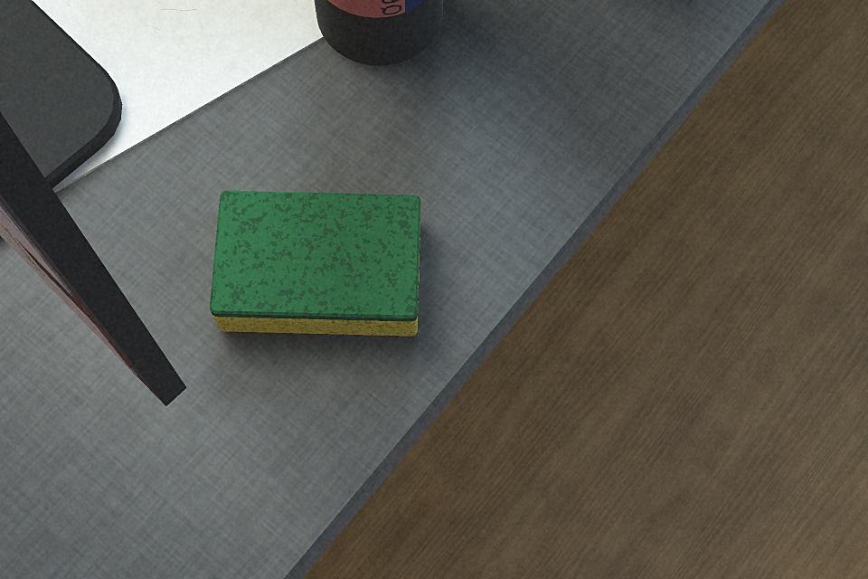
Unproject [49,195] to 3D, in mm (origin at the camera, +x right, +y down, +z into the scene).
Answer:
(-71, -17, 220)

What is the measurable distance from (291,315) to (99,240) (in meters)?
0.10

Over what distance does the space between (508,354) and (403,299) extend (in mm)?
685

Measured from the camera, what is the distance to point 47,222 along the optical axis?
226mm

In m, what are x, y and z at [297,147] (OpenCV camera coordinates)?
(-0.062, -0.065, 0.539)

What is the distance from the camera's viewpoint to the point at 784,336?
3.851 ft

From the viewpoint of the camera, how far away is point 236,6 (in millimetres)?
562

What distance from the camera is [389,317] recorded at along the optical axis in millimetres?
485

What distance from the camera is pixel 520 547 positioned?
3.604 ft

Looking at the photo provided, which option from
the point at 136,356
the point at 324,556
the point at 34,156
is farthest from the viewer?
the point at 324,556

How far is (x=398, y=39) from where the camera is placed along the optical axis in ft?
1.75

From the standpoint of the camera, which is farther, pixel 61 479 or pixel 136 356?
pixel 61 479

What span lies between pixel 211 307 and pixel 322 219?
59 mm

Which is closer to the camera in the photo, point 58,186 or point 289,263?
point 289,263

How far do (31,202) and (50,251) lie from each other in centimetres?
1.9

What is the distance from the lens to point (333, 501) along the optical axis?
48.4 centimetres

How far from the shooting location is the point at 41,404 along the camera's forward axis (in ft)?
1.63

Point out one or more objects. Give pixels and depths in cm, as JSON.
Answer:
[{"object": "sponge", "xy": [316, 263], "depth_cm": 49.1}]
